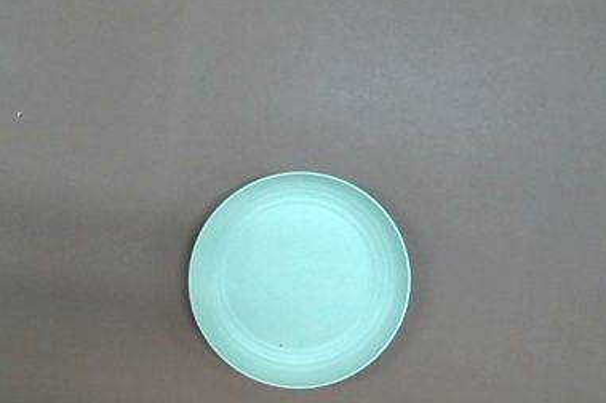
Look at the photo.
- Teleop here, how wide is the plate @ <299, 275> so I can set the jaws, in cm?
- The estimated width of the plate @ <299, 275> is 22.5 centimetres.
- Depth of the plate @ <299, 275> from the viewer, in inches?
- The depth of the plate @ <299, 275> is 25.4 inches.
